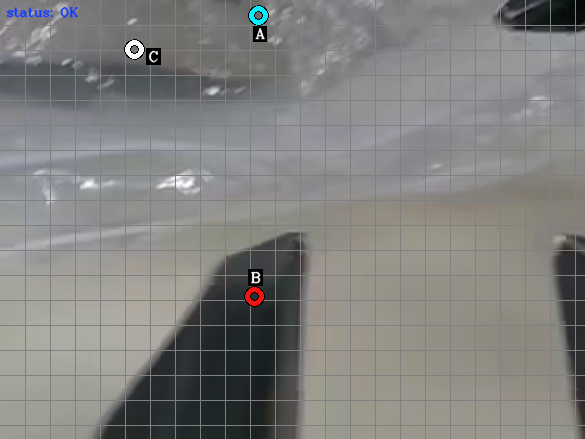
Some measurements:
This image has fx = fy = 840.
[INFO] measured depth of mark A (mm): 262
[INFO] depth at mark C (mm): 240
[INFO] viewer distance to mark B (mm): 78
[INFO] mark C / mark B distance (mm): 176
